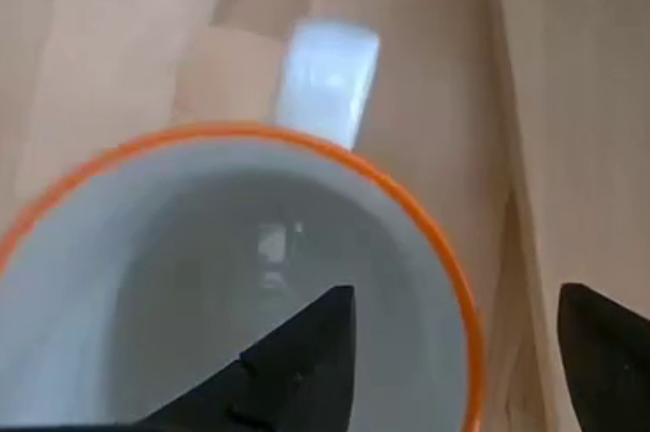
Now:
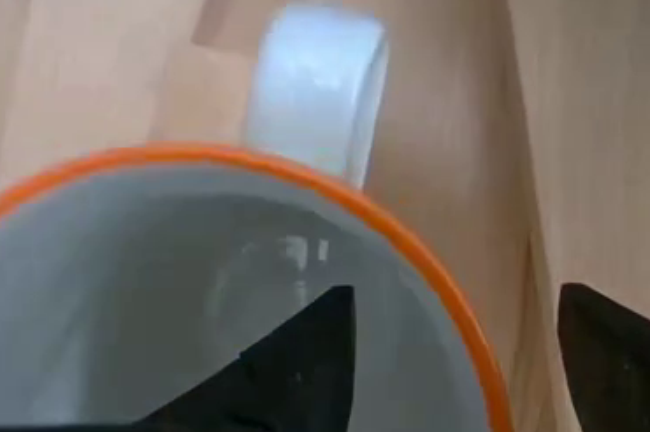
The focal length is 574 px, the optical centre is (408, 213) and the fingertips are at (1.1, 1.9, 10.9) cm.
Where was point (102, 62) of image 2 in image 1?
[127, 40]
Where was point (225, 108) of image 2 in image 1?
[242, 81]
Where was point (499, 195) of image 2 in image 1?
[484, 180]
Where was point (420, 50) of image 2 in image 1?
[412, 43]
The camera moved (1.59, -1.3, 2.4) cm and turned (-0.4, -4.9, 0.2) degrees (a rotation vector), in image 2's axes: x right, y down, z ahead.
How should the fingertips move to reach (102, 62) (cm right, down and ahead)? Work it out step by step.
Match in image 1: (127, 40)
Lens distortion: small
Without the rotation = (127, 40) rotated by (0.4, 4.9, -0.2) degrees = (184, 43)
Disparity in x = 184 - 102 = 82 px
Pixels from centre = 184 - 408 = -224 px
Depth = (focal length * move right - pixels from centre * move ahead) / disparity = (574 * 1.59 - (-224) * 2.4) / 82 = (912.66 - (-537.6)) / 82 = 1450.26 / 82 = 17.7 cm
Right of the camera = (x - centre x) * depth / focal length = (102 - 408) * 17.7 / 574 = -9.4 cm
Down from the camera = (y - centre y) * depth / focal length = (62 - 213) * 17.7 / 574 = -4.7 cm
Offset = (right, down, depth) - fingertips = (-9.4, -4.7, 17.7) - (1.1, 1.9, 10.9) = (-10.5, -6.6, 6.8) cm
Is that point where the fingertips would close? no
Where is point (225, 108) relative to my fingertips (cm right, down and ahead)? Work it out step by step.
Match in image 1: (242, 81)
Lens distortion: small
Without the rotation = (242, 81) rotated by (0.4, 4.9, -0.2) degrees = (293, 80)
Disparity in x = 293 - 225 = 68 px
Pixels from centre = 293 - 408 = -115 px
Depth = (focal length * move right - pixels from centre * move ahead) / disparity = (574 * 1.59 - (-115) * 2.4) / 68 = (912.66 - (-276)) / 68 = 1188.66 / 68 = 17.5 cm
Right of the camera = (x - centre x) * depth / focal length = (225 - 408) * 17.5 / 574 = -5.6 cm
Down from the camera = (y - centre y) * depth / focal length = (108 - 213) * 17.5 / 574 = -3.2 cm
Offset = (right, down, depth) - fingertips = (-5.6, -3.2, 17.5) - (1.1, 1.9, 10.9) = (-6.7, -5.1, 6.6) cm
Is that point where the fingertips would close? no
